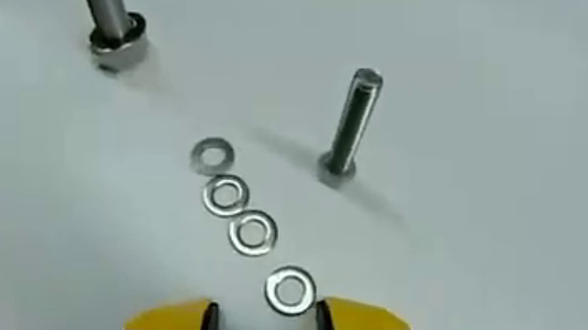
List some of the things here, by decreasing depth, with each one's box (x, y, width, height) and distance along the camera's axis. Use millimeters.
1. silver metal washer: [203, 175, 47, 43]; 152 mm
2. silver metal washer: [228, 210, 50, 47]; 144 mm
3. silver metal bolt: [320, 68, 63, 119]; 142 mm
4. silver metal washer: [265, 267, 51, 50]; 130 mm

